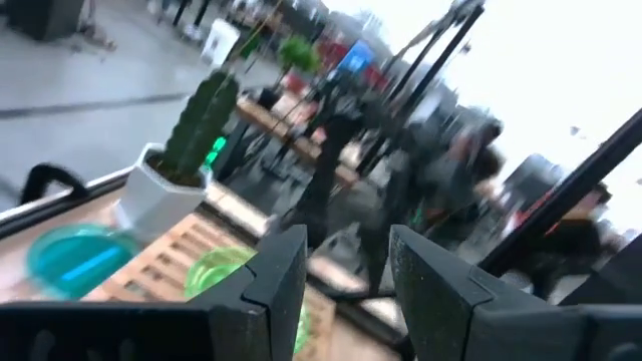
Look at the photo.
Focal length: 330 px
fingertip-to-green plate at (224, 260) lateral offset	left 143 mm
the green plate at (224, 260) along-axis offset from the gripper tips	274 mm
